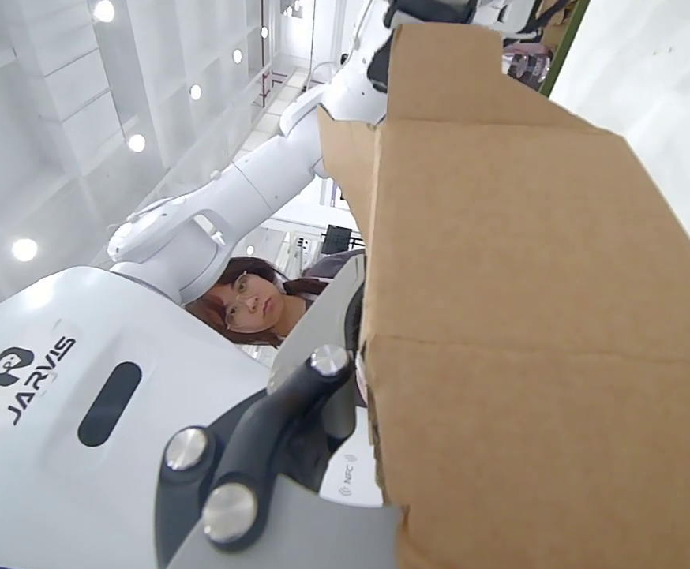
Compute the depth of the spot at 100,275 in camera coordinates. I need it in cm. 41.2cm
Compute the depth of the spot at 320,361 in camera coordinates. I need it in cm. 8.4cm
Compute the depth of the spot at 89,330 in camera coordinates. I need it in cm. 34.5cm
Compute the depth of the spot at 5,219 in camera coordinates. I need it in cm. 417.5cm
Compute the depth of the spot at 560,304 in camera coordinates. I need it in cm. 6.9cm
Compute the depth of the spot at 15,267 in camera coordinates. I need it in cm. 434.7cm
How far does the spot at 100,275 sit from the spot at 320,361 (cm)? 41.2cm
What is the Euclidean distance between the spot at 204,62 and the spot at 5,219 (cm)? 345.4cm
